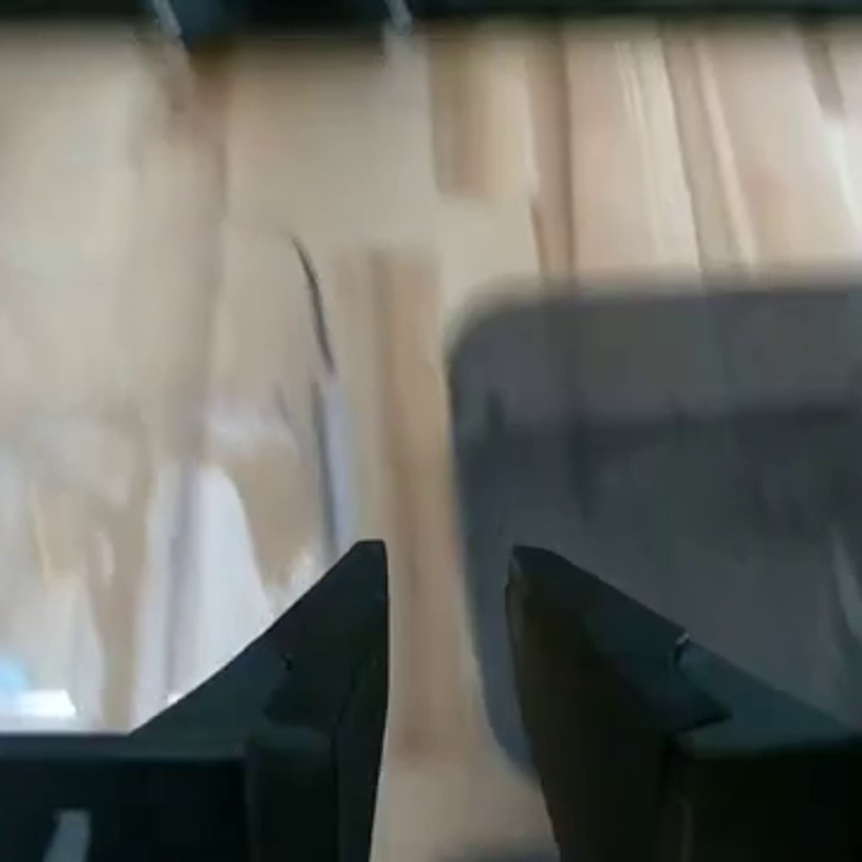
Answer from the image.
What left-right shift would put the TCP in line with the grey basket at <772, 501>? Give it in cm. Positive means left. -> -13.3
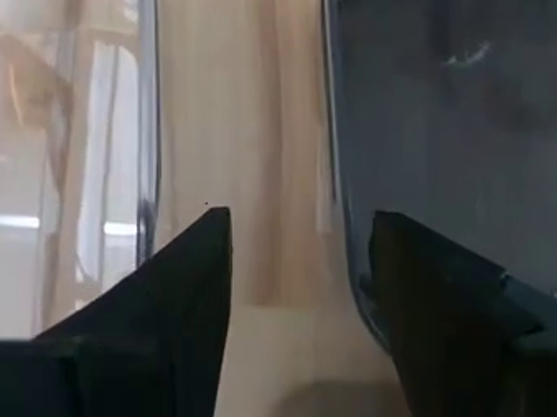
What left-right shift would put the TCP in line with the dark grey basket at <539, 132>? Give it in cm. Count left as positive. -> -9.4
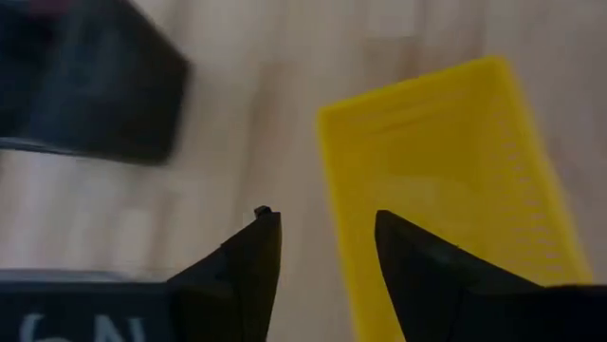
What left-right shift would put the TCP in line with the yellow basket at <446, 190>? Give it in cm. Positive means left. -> -9.9
